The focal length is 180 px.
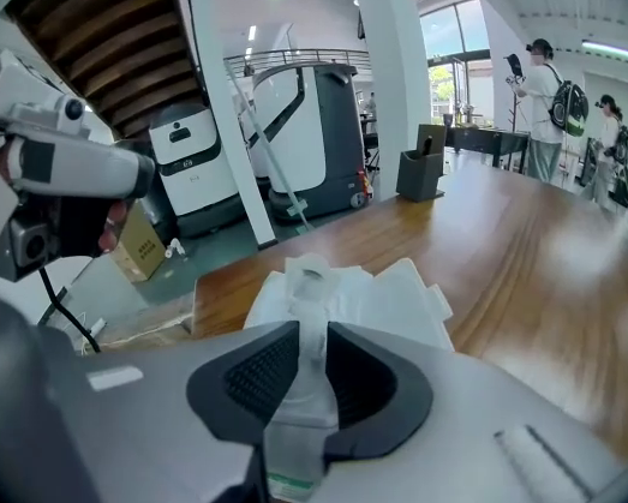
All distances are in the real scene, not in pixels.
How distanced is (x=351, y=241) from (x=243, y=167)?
0.69 meters

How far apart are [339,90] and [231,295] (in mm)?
1234

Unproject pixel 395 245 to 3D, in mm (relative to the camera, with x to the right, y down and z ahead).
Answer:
(122, -8, 259)

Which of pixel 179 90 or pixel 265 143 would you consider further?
pixel 179 90

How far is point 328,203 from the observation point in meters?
1.18

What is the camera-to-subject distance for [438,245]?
0.781 feet

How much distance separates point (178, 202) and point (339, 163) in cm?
129.0

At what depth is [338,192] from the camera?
1160mm

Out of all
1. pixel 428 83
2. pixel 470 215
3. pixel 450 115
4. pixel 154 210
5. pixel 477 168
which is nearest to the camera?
pixel 470 215

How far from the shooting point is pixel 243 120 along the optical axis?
1.48 metres

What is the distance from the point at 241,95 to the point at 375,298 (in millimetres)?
868

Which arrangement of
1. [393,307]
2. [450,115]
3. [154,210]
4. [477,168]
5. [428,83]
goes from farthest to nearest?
[154,210], [450,115], [428,83], [477,168], [393,307]

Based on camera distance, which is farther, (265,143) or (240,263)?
(265,143)

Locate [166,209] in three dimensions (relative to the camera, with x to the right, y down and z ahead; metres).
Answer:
(-1.295, -0.343, 1.298)

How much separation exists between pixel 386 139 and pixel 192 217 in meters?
1.52

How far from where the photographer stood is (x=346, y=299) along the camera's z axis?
18.9cm

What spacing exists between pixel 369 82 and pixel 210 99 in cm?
710.9

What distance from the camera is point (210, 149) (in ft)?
3.75

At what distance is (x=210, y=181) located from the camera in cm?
125.1

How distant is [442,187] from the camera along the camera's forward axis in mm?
386

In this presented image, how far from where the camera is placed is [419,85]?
58.7cm

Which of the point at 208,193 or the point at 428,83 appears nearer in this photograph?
the point at 428,83

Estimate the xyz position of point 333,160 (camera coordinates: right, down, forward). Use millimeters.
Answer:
(124, -579, 1062)
